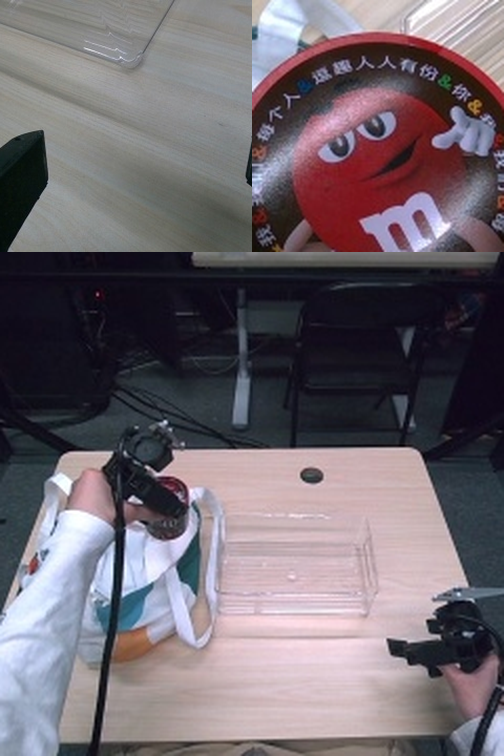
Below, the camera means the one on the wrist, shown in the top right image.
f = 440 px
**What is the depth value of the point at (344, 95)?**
The point at (344, 95) sits about 9.2 centimetres away.

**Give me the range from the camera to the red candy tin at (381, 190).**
8.8 centimetres or so.

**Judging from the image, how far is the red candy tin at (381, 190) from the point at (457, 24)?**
~25.7 centimetres

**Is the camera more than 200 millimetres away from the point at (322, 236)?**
No.

